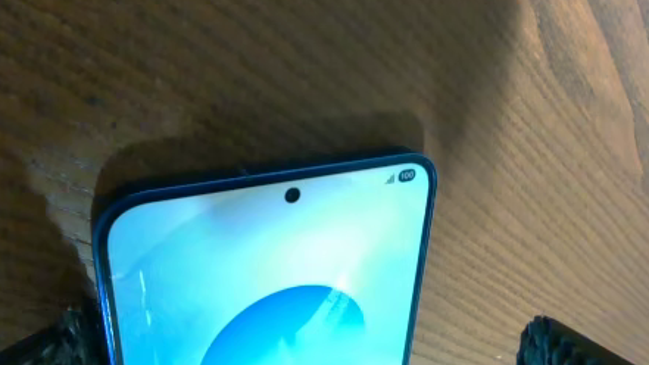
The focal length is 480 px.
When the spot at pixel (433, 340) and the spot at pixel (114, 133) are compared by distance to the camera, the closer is the spot at pixel (114, 133).
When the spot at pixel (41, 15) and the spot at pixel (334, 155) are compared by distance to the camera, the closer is the spot at pixel (41, 15).
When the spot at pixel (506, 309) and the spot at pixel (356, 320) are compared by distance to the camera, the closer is the spot at pixel (356, 320).
